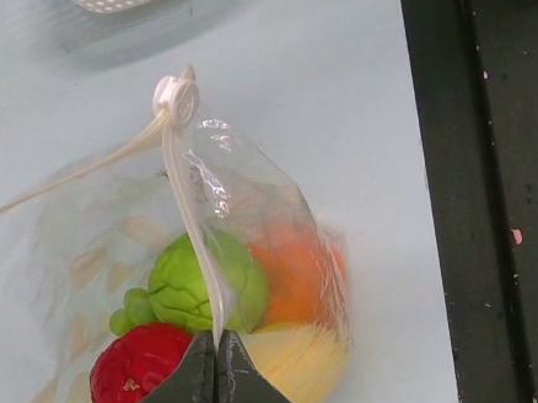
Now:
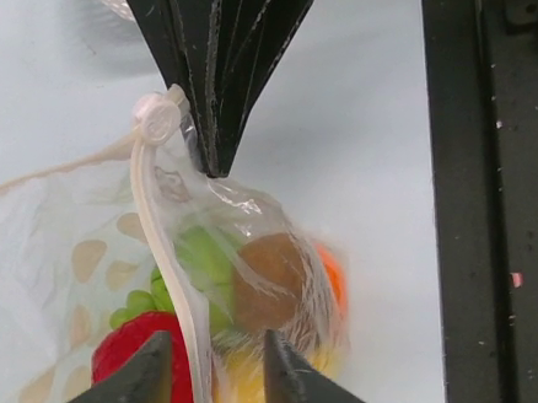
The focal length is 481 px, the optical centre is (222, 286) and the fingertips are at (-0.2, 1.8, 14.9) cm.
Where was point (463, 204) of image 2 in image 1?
[456, 163]
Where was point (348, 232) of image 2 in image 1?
[342, 206]
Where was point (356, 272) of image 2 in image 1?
[354, 246]
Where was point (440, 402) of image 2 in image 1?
[449, 370]
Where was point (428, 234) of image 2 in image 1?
[422, 198]
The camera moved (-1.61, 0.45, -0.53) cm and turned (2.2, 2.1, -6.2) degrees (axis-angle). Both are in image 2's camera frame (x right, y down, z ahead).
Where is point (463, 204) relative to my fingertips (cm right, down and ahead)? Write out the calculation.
Same point in image 1: (456, 163)
Lens distortion: small
Without the rotation = (456, 163) rotated by (-2.2, -2.1, 6.2) degrees = (443, 209)
Shift in x = 443 - 463 = -20 px
Pixels from centre = 443 - 222 = 221 px
Depth = (focal length * move right - pixels from centre * move ahead) / shift = (481 * (-1.61) - 221 * (-0.53)) / (-20) = (-774.41 - (-117.13)) / (-20) = -657.28 / (-20) = 32.9 cm
Right of the camera = (x - centre x) * depth / focal length = (463 - 222) * 32.9 / 481 = 16.5 cm
Down from the camera = (y - centre y) * depth / focal length = (204 - 286) * 32.9 / 481 = -5.6 cm
From the fingertips = (right, down, depth) - fingertips = (16.5, -5.6, 32.9) - (-0.2, 1.8, 14.9) = (16.7, -7.4, 18.0) cm
Between the fingers? no
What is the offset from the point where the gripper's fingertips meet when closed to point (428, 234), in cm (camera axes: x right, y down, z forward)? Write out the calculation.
Same point in image 1: (422, 198)
Lens distortion: small
Without the rotation = (422, 198) rotated by (-2.2, -2.1, 6.2) degrees = (408, 239)
Shift in x = 408 - 428 = -20 px
Pixels from centre = 408 - 222 = 186 px
Depth = (focal length * move right - pixels from centre * move ahead) / shift = (481 * (-1.61) - 186 * (-0.53)) / (-20) = (-774.41 - (-98.58)) / (-20) = -675.83 / (-20) = 33.8 cm
Right of the camera = (x - centre x) * depth / focal length = (428 - 222) * 33.8 / 481 = 14.5 cm
Down from the camera = (y - centre y) * depth / focal length = (234 - 286) * 33.8 / 481 = -3.7 cm
From the fingertips = (right, down, depth) - fingertips = (14.5, -3.7, 33.8) - (-0.2, 1.8, 14.9) = (14.7, -5.5, 18.9) cm
Between the fingers? no
